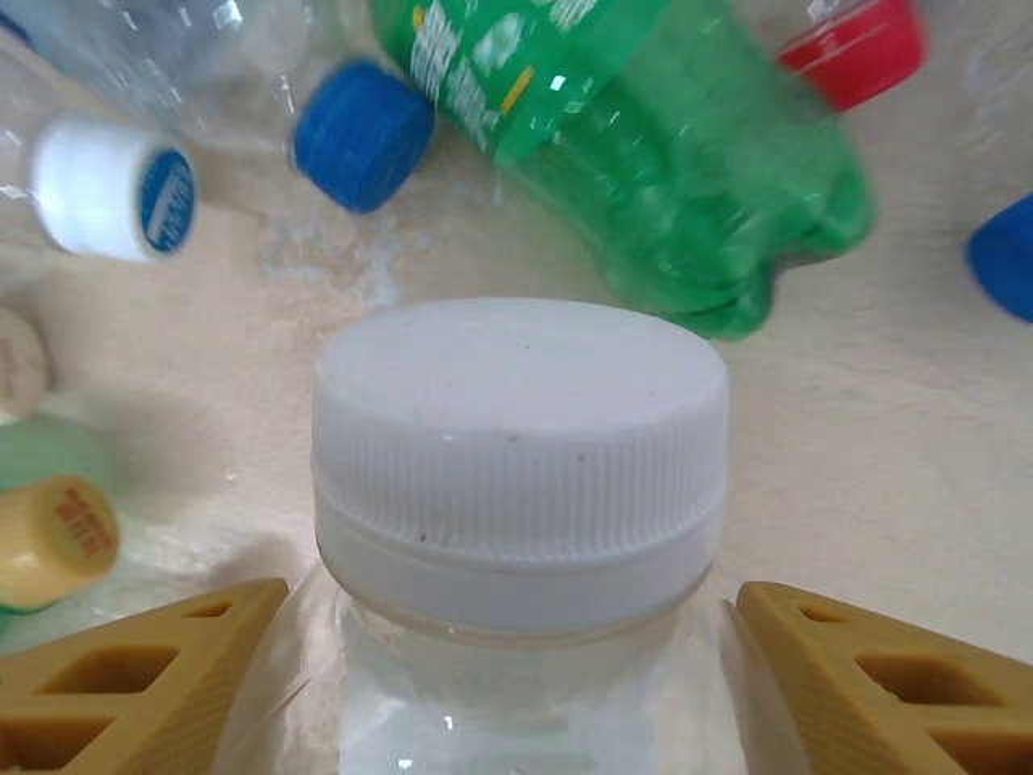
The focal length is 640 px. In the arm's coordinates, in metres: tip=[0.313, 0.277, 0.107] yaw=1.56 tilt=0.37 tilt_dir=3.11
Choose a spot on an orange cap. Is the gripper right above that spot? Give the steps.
Orange cap: at (58, 528)
Going straight down, the gripper lands at: (517, 613)
Offset right in the image ≈ -0.111 m
Offset up in the image ≈ -0.007 m (measured parallel to the ground, though from here the point appears above the landing spot)
Image right, in the arm's axes = (cos(yaw), sin(yaw)) = (cos(1.56), sin(1.56)) = (0.011, 1.000)
Image up, in the arm's axes = (-sin(yaw), cos(yaw)) = (-1.000, 0.011)
Move = offset right * image right + offset up * image up = -0.111 * (0.011, 1.000) + (-0.007) * (-1.000, 0.011) = (0.006, -0.111) m
New position = tip + move = (0.313, 0.277) + (0.006, -0.111) = (0.319, 0.166) m
Length of the move = sqrt(0.006^2 + (-0.111)^2) = 0.111 m
Lined up (within 0.02 m)? 0.111 >= 0.02, so no
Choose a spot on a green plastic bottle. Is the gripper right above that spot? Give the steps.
Green plastic bottle: at (704, 173)
Going straight down, the gripper lands at: (517, 613)
Offset right in the image ≈ 0.038 m
Offset up in the image ≈ 0.072 m
Image right, in the arm's axes = (cos(yaw), sin(yaw)) = (cos(1.56), sin(1.56)) = (0.011, 1.000)
Image up, in the arm's axes = (-sin(yaw), cos(yaw)) = (-1.000, 0.011)
Move = offset right * image right + offset up * image up = 0.038 * (0.011, 1.000) + 0.072 * (-1.000, 0.011) = (-0.072, 0.039) m
New position = tip + move = (0.313, 0.277) + (-0.072, 0.039) = (0.241, 0.316) m
Length of the move = sqrt((-0.072)^2 + 0.039^2) = 0.082 m
Lined up (within 0.02 m)? 0.082 >= 0.02, so no
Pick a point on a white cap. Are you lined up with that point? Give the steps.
White cap: at (518, 452)
Going straight down, the gripper lands at: (517, 613)
Offset right in the image ≈ 0.001 m
Offset up in the image ≈ 0.030 m
Image right, in the arm's axes = (cos(yaw), sin(yaw)) = (cos(1.56), sin(1.56)) = (0.011, 1.000)
Image up, in the arm's axes = (-sin(yaw), cos(yaw)) = (-1.000, 0.011)
Move = offset right * image right + offset up * image up = 0.001 * (0.011, 1.000) + 0.030 * (-1.000, 0.011) = (-0.030, 0.001) m
New position = tip + move = (0.313, 0.277) + (-0.030, 0.001) = (0.283, 0.278) m
Length of the move = sqrt((-0.030)^2 + 0.001^2) = 0.030 m
Lined up (within 0.02 m)? 0.030 >= 0.02, so no
